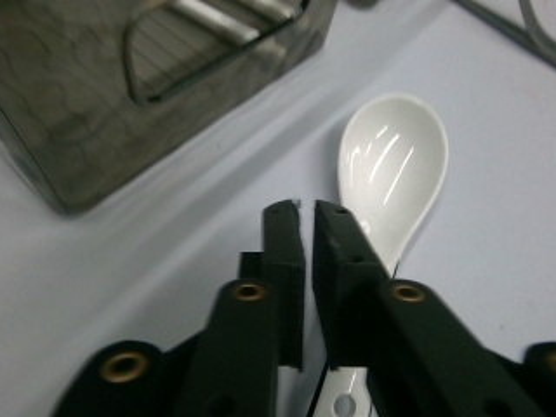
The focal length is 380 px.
Operator: What's the depth to pixel <487, 185>?
Robot: ~0.172 m
Operator: I want to know how far pixel <33, 63> is from pixel <52, 72>.
Robot: ~0.005 m
Operator: which is nearer, pixel <501, 296> or pixel <515, 39>
Robot: pixel <501, 296>
Operator: From where this photo was taken, how far away is pixel <138, 233>?
Robot: ~0.134 m
Operator: What's the distance from my viewpoint to pixel <134, 58>?
Robot: ~0.172 m
